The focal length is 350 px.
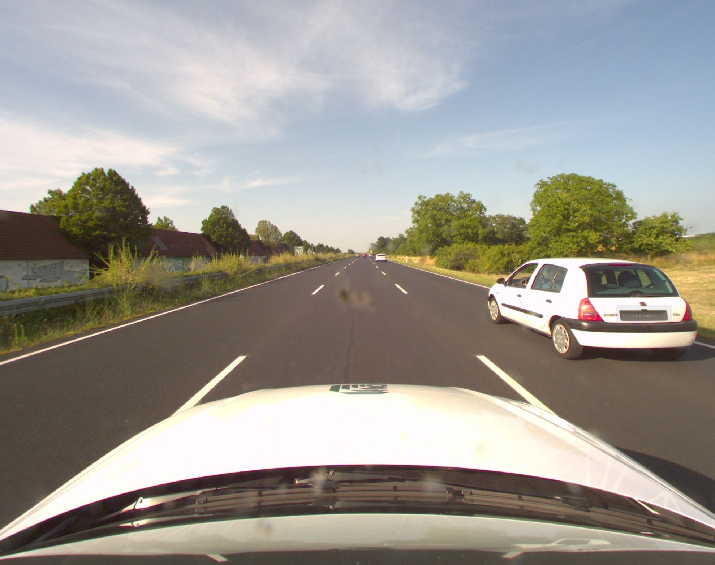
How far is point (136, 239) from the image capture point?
1371 inches

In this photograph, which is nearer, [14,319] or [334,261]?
[14,319]

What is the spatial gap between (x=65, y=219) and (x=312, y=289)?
3056cm

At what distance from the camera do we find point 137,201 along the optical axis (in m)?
36.6

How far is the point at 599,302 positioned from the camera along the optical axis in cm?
429

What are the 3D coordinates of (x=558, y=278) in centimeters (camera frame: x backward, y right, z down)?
(-525, 298, -7)

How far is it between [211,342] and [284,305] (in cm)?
421

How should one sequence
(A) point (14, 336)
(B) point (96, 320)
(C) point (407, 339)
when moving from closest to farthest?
(C) point (407, 339)
(A) point (14, 336)
(B) point (96, 320)

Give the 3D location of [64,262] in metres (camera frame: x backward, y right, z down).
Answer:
(-30.91, -26.10, -1.81)

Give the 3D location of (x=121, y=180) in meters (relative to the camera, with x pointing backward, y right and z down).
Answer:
(-36.14, -24.99, -10.69)

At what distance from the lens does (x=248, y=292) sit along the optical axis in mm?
14324

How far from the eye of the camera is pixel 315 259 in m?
50.3

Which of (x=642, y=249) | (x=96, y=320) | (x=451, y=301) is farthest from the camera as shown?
(x=642, y=249)

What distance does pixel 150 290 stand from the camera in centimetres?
1172

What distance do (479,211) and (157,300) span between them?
130 feet

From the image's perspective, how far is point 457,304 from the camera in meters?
10.1

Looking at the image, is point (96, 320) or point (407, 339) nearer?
point (407, 339)

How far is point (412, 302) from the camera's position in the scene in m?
10.5

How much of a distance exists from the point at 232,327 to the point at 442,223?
119 ft

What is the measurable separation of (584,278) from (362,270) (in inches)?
1024

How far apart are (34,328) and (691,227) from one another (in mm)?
53754

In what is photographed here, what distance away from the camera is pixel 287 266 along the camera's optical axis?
32643 mm

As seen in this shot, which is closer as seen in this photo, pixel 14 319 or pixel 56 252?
pixel 14 319
